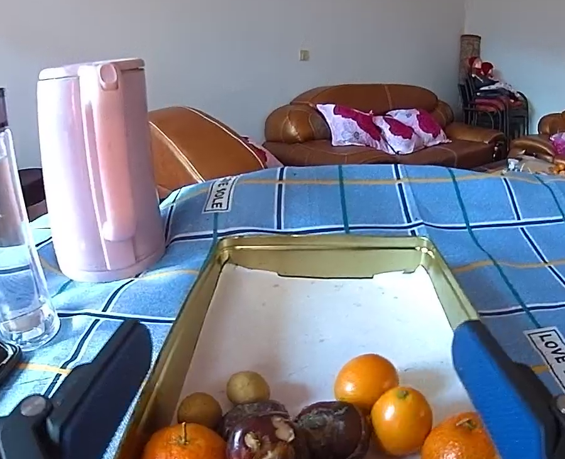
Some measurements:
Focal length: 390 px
Am I right that the spot at pixel (484, 31) is closer to the camera than the spot at pixel (265, 78), or not?
Answer:
no
Distance between the spot at pixel (484, 31) and the spot at pixel (231, 105) please
Answer:
~3.32 m
Depth comparison between the spot at pixel (29, 107) and the spot at pixel (231, 105): which is farther?
Answer:
The spot at pixel (231, 105) sits farther back.
Give me the range from the camera to the spot at pixel (320, 43).
Answer:
About 2.87 m from the camera.
Which object has the greater depth, the spot at pixel (115, 204) or the spot at pixel (285, 269)?
Answer:
The more distant is the spot at pixel (285, 269).
If you stretched a string from the spot at pixel (29, 107) straight to the spot at pixel (115, 204), how long would it be?
Answer:
My estimate is 2.18 m.
